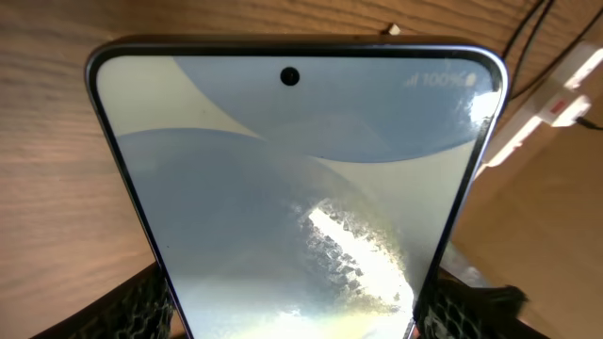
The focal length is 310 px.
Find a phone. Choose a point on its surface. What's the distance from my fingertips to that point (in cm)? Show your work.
Where the fingertips would meet: at (299, 278), depth ≈ 9.5 cm
Phone: at (298, 141), depth ≈ 6.2 cm
Ahead = object depth - fingertip depth = 6.2 - 9.5 = -3.3 cm
Right of the fingertips ≈ 0.0 cm
Down from the fingertips ≈ -3.9 cm
Straight-line distance = √(ahead² + right² + down²) = √((-3.3)² + 0.0² + (-3.9)²) = 5.1 cm
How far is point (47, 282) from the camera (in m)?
0.207
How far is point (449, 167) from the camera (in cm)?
6.4
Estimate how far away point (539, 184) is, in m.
0.772
